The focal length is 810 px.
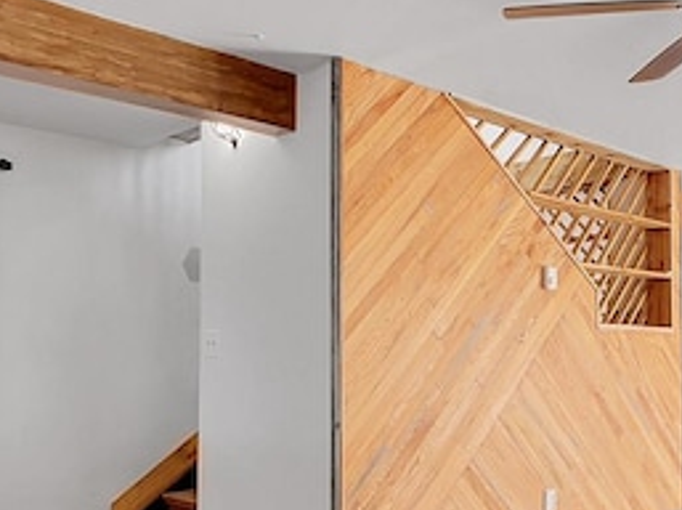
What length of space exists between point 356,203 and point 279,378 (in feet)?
2.73

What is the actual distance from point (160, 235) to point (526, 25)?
2912mm

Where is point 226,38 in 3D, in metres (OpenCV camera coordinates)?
(-0.40, -0.81, 3.31)

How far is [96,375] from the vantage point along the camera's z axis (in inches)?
190

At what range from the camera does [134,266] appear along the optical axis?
199 inches

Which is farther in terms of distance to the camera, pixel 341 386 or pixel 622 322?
pixel 622 322

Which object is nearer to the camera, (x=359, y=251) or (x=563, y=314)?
(x=359, y=251)

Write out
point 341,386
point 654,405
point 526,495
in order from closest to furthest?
1. point 341,386
2. point 526,495
3. point 654,405

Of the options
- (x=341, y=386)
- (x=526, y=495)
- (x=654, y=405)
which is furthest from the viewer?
(x=654, y=405)

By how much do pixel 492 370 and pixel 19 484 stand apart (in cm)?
254

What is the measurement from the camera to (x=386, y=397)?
3.40 m

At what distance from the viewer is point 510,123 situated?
13.6ft

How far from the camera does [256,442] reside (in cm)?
367

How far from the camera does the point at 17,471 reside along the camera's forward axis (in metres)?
4.49

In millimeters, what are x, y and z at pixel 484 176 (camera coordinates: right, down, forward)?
(714, -375, 3902)

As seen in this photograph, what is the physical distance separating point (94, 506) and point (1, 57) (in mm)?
2716

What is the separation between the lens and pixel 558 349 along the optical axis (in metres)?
4.13

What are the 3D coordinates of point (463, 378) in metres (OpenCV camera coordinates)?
(0.58, 0.58, 3.68)

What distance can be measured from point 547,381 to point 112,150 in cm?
284

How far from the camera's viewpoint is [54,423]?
4.66m

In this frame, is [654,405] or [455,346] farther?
[654,405]

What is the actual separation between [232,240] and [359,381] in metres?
1.04

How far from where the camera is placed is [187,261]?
5272 millimetres
